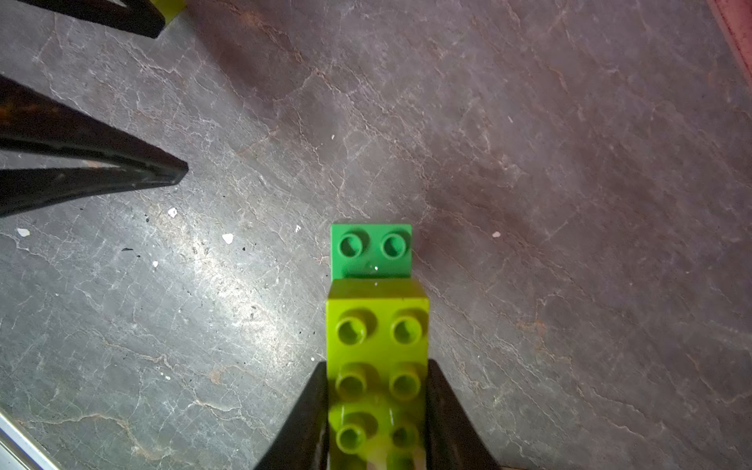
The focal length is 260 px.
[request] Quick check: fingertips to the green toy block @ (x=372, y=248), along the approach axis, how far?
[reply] 2.2 centimetres ahead.
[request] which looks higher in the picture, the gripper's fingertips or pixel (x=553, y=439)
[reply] The gripper's fingertips are higher in the picture.
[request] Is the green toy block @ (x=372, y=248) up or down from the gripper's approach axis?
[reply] The gripper should go up.
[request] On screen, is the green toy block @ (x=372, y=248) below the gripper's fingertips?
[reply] No.
